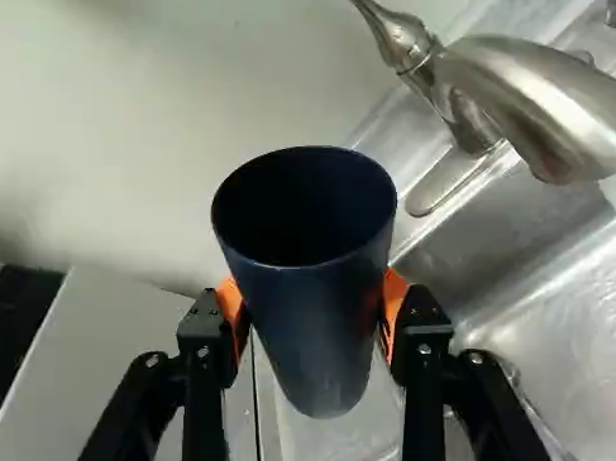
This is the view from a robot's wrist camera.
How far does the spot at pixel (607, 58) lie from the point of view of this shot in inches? Around 11.8 in
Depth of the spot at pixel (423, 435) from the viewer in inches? Around 3.7 in
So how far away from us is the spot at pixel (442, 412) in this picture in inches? Around 4.0 in
